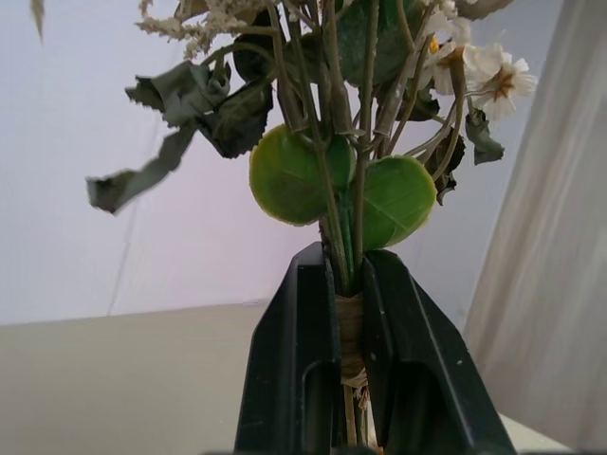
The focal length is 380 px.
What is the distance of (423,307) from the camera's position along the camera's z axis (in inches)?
2.79

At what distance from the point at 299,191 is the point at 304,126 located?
15mm

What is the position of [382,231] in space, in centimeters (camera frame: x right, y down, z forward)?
(1.8, 0.1, 8.7)

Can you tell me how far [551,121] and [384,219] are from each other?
1141mm

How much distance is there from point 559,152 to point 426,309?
1136mm

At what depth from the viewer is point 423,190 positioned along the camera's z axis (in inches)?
3.46

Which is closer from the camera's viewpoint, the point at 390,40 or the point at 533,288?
the point at 390,40

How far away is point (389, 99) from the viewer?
0.297ft

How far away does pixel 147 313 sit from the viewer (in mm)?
628

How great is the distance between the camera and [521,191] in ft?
3.38

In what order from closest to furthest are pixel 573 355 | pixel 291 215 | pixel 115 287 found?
pixel 291 215 → pixel 115 287 → pixel 573 355

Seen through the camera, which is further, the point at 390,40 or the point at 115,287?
the point at 115,287

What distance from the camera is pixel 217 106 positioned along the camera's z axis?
9.5 centimetres

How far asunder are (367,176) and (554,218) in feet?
3.64

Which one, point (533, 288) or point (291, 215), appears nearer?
point (291, 215)

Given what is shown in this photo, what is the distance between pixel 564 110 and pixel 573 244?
352mm

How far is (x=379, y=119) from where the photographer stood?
3.58 inches

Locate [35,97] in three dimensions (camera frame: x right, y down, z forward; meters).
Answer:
(-0.295, -0.146, 0.405)

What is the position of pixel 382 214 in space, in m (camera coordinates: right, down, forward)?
(0.018, -0.003, 0.086)

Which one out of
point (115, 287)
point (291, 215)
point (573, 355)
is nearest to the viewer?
point (291, 215)

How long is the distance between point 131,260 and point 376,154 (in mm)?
537

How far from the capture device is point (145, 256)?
0.57 metres

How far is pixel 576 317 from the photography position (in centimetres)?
95.3
